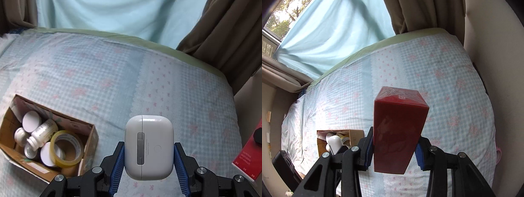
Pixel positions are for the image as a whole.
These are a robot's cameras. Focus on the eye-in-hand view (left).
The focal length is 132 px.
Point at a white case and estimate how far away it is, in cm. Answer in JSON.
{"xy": [149, 147], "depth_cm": 10.0}
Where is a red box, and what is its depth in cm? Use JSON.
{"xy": [255, 156], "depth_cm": 10.6}
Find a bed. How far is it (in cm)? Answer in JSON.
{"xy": [85, 84], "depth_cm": 43.8}
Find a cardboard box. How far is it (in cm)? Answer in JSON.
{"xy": [89, 144], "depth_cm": 27.1}
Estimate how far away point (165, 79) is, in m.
0.538
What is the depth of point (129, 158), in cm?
10.2
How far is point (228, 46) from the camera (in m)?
0.587
